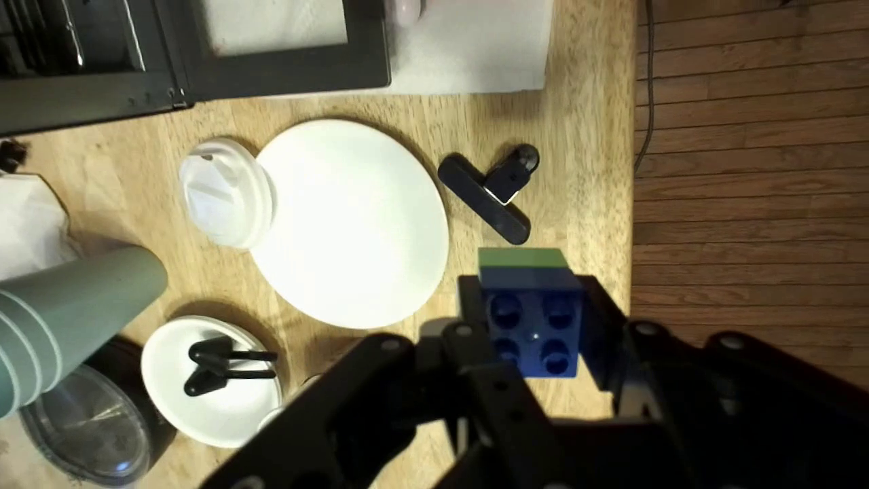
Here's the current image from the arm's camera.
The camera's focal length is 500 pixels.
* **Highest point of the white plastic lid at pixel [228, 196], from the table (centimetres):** 3
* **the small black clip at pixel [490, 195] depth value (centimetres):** 36
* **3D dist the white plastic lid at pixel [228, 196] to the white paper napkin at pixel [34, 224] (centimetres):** 24
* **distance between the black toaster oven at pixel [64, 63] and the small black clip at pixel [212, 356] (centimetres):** 26
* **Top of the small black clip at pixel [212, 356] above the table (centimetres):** 4
